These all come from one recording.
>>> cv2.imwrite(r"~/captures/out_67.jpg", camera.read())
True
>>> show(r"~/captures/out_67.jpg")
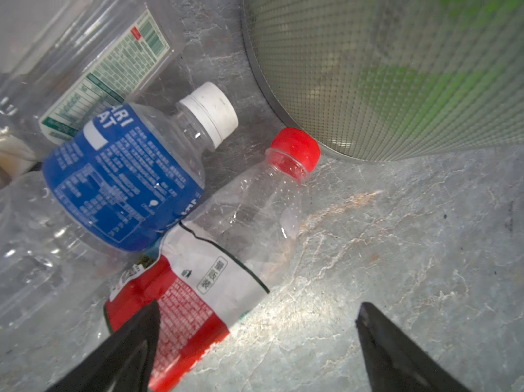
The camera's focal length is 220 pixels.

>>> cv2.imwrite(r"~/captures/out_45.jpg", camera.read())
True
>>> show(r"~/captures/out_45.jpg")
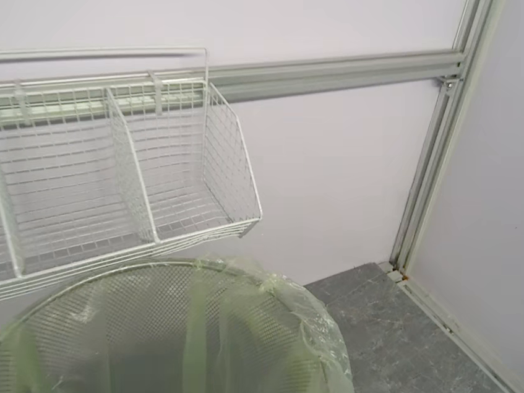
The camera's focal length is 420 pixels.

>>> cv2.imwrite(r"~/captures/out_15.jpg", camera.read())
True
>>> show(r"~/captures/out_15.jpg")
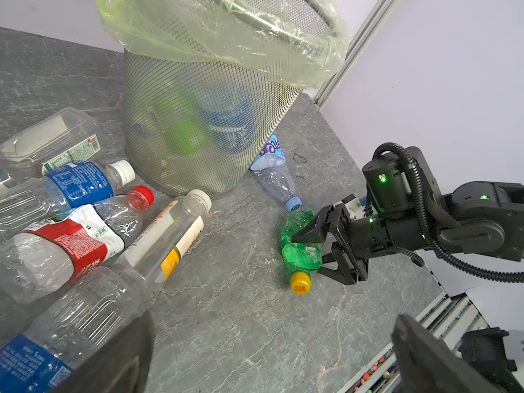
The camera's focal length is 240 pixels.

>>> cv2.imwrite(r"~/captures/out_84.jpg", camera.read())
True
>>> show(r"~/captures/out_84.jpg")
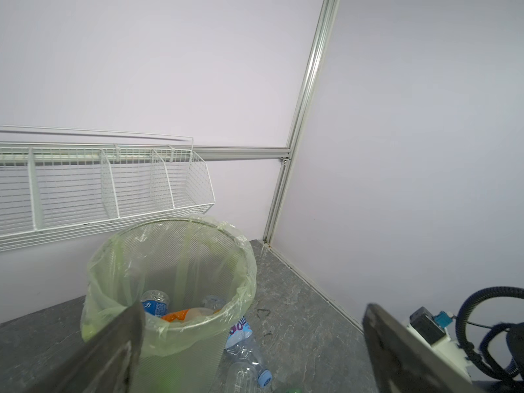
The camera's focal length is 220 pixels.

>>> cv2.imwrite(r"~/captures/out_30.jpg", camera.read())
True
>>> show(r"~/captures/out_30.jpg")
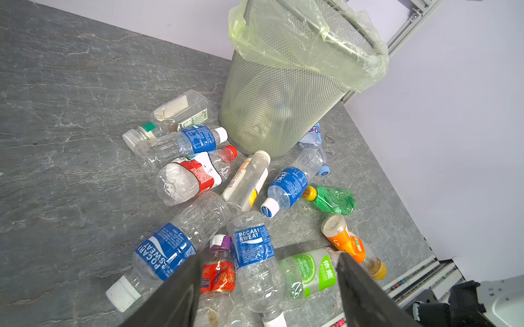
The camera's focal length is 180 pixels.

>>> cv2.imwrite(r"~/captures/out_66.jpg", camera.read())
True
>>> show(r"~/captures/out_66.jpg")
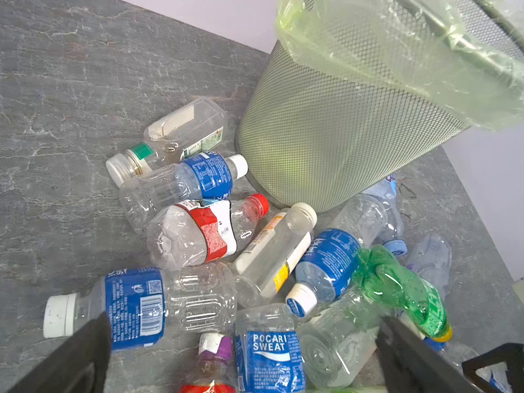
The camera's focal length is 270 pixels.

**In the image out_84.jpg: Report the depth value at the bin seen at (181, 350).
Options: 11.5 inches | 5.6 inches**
11.5 inches

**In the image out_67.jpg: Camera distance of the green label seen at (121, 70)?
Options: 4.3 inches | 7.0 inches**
4.3 inches

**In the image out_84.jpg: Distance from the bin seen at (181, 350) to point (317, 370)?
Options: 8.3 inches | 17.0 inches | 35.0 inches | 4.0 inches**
17.0 inches

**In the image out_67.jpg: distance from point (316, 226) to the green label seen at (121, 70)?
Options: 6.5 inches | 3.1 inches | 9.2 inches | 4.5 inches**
6.5 inches

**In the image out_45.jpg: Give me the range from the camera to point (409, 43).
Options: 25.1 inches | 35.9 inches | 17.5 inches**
25.1 inches

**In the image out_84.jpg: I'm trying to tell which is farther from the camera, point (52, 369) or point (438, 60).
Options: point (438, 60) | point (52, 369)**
point (438, 60)

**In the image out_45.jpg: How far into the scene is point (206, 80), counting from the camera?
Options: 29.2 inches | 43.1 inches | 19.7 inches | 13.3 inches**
19.7 inches

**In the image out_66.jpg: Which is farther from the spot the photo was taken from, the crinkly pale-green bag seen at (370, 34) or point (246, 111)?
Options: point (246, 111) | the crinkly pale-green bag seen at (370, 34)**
point (246, 111)

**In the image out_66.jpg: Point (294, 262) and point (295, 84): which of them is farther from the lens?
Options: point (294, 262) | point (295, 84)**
point (294, 262)

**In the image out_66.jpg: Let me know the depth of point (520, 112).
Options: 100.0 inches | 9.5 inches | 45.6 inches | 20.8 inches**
9.5 inches

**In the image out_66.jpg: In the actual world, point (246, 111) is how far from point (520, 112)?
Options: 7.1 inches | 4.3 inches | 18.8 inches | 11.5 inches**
11.5 inches

